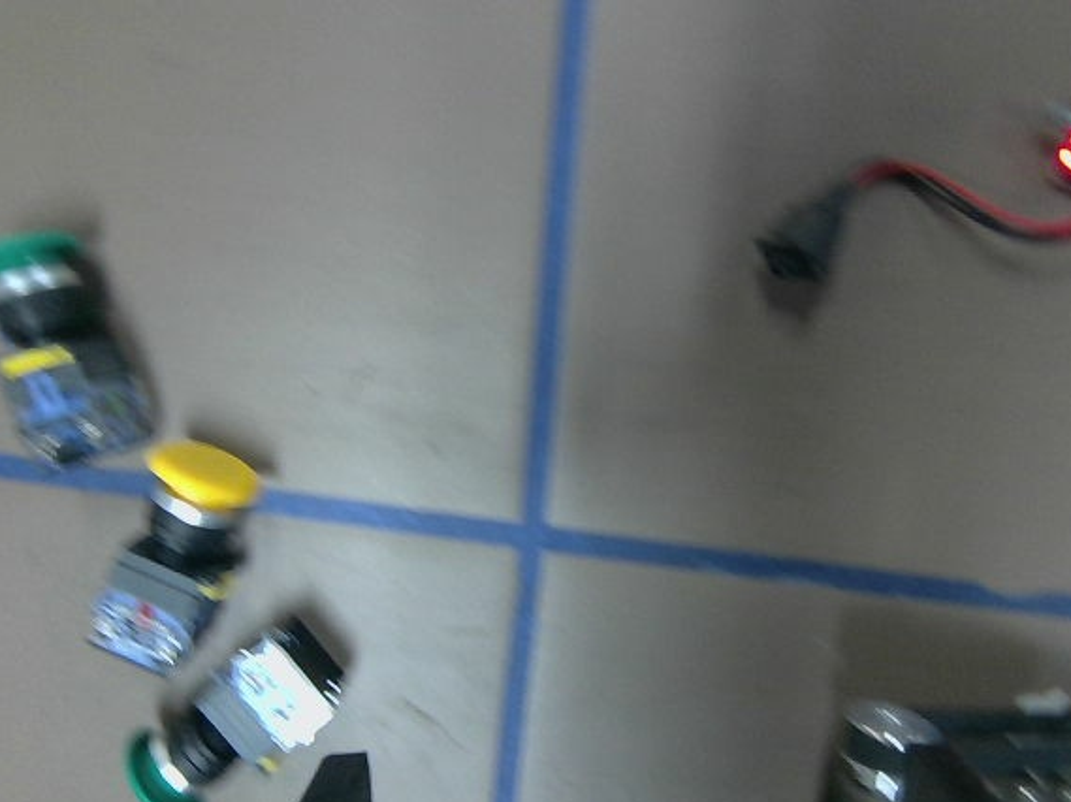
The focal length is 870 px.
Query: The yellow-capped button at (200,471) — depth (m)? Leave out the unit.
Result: 0.307
